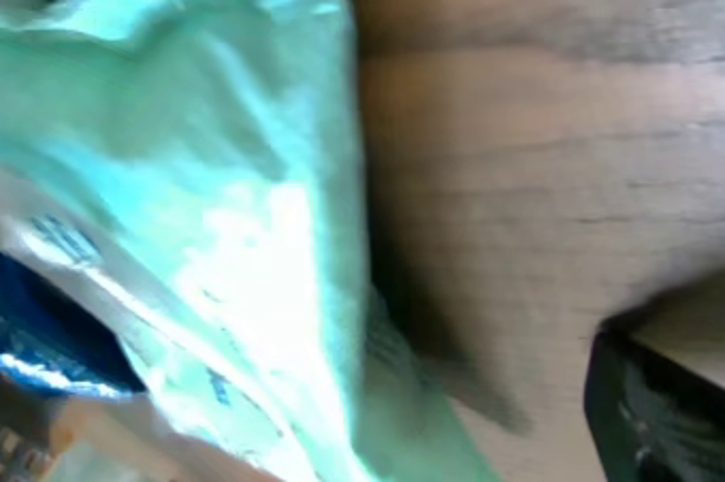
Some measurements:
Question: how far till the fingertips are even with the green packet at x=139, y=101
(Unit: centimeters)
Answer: 0.6 cm

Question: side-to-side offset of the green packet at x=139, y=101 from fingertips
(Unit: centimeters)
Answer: 1.5 cm left

